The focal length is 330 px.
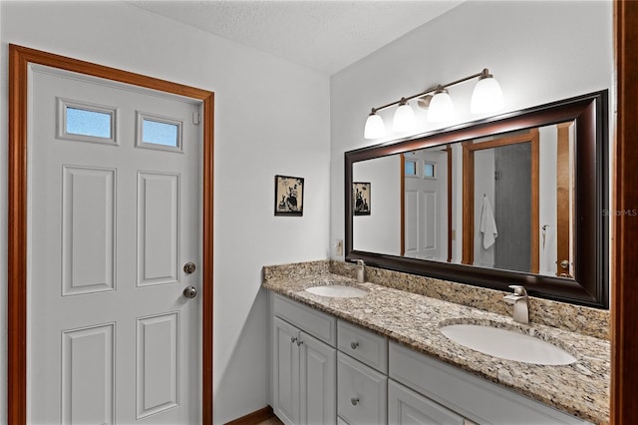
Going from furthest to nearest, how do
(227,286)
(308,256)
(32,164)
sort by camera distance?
(308,256) → (227,286) → (32,164)

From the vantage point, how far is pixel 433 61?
184 centimetres

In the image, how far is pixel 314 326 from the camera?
1748 mm

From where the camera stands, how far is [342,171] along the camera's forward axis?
8.06ft

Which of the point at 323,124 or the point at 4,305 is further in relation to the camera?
the point at 323,124

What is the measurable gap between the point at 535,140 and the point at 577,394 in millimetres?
1018

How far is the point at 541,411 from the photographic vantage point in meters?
0.91

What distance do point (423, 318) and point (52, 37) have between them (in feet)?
7.03

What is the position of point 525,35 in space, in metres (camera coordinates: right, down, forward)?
(0.91, -0.78, 1.45)

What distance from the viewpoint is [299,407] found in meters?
1.86

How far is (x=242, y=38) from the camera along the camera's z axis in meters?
2.05

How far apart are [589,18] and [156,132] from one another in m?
2.08

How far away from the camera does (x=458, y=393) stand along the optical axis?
3.60 feet

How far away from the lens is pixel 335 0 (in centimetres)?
169

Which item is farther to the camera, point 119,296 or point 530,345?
point 119,296

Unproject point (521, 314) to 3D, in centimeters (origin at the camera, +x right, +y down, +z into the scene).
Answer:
(85, 43, 138)

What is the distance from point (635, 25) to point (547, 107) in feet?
3.91

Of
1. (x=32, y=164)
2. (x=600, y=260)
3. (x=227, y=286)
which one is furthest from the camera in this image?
(x=227, y=286)

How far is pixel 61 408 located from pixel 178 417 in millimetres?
596

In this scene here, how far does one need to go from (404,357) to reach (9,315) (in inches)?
66.8

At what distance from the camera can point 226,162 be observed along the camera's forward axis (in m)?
2.06

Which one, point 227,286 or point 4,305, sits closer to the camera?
point 4,305

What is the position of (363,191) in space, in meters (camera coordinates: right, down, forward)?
(0.31, -0.15, 2.30)
